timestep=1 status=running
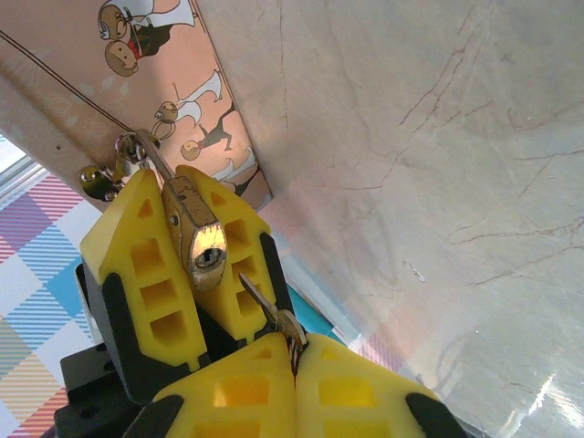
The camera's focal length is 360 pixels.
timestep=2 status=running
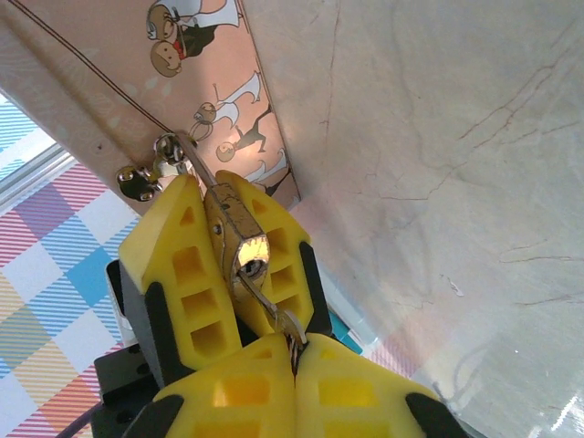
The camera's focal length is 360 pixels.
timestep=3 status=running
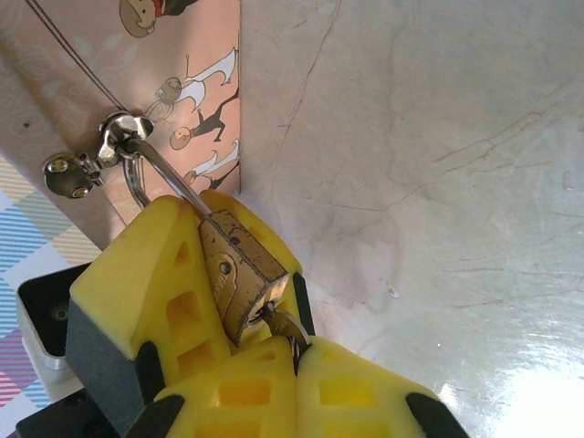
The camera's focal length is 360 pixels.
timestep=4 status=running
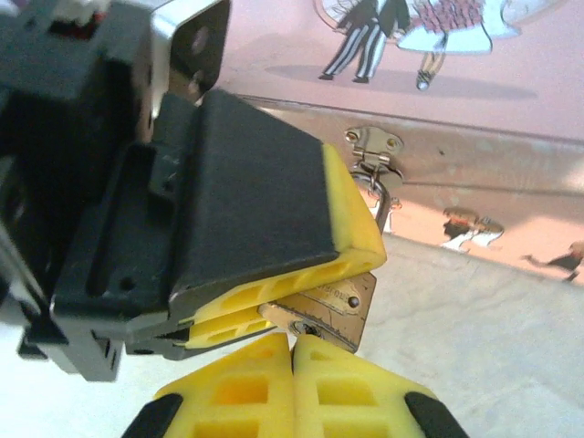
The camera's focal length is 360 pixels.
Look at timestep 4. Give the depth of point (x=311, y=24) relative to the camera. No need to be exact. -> about 17 cm
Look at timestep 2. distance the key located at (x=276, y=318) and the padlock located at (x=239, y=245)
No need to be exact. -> about 2 cm
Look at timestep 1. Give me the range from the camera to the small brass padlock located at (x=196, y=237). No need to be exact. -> about 10 cm
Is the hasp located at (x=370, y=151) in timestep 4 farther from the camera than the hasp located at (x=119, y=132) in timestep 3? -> yes
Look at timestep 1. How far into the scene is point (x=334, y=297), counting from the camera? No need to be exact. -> about 37 cm
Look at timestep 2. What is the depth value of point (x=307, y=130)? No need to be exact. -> about 17 cm
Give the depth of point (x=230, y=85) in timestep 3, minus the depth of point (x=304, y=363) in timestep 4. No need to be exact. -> 7 cm
